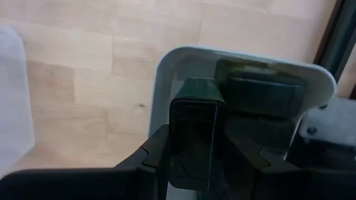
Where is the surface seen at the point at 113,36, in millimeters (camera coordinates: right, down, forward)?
(-78, -75, 215)

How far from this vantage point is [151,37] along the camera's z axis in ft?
0.69

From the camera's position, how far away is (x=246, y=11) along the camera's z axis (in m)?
0.20

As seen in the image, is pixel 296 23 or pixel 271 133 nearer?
pixel 271 133

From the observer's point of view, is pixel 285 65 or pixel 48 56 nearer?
pixel 285 65

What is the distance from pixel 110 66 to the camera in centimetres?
22.6

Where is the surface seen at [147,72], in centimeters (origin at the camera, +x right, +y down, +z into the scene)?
(-3.9, -3.4, 22.4)

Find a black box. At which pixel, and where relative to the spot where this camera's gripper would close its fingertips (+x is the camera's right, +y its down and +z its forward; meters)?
[193,125], offset (-0.003, -0.005, -0.015)

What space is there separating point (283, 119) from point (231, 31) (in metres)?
0.12

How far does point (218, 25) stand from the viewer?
0.20 m

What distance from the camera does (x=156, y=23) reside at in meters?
0.21

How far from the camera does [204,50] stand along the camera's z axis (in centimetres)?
14.7

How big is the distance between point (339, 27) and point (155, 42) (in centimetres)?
19.2

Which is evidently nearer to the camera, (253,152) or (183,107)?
(253,152)

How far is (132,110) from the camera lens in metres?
0.24

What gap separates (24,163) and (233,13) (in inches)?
14.54

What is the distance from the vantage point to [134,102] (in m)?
0.24

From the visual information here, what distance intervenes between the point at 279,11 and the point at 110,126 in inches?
9.78
